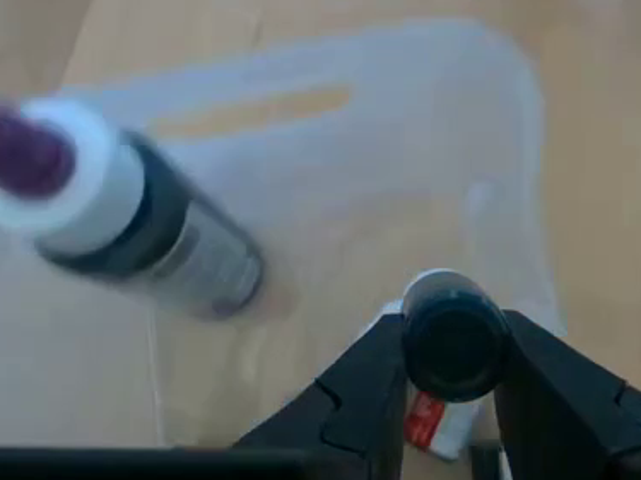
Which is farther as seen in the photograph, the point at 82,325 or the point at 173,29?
the point at 173,29

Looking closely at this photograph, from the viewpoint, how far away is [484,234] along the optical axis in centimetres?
19.7

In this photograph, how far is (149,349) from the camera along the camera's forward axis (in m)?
0.205

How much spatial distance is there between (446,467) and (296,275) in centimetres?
8.4

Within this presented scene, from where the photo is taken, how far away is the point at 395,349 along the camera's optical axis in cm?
8.5

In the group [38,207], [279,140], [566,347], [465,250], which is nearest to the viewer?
[566,347]

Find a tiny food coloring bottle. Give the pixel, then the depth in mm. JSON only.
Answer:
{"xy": [446, 345], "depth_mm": 87}

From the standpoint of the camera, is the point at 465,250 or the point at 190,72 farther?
the point at 190,72

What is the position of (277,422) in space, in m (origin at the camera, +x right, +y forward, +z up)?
(-0.005, 0.064, -0.021)

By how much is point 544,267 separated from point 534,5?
0.357 feet

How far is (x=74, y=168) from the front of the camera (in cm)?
11.1

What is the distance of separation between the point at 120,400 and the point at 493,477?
0.130 metres

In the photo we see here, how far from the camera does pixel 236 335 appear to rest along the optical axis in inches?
7.95

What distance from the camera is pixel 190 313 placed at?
0.189 meters

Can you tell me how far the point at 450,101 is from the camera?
21.2cm

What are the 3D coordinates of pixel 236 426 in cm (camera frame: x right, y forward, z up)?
(-2.8, 19.4, -6.4)

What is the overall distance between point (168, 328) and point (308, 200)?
69 millimetres

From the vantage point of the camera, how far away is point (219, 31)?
23.4cm
